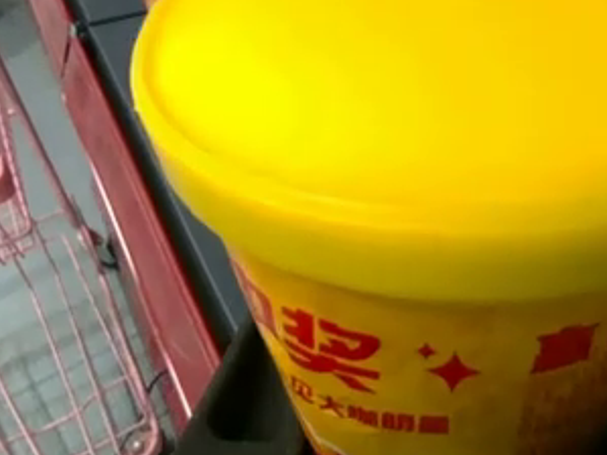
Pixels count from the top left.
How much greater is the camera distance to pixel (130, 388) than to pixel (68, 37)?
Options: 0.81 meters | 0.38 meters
0.81 meters
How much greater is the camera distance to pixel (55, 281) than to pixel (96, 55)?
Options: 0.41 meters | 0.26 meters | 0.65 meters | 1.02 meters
1.02 meters
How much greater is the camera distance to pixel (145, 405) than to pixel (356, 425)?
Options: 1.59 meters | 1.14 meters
1.14 meters
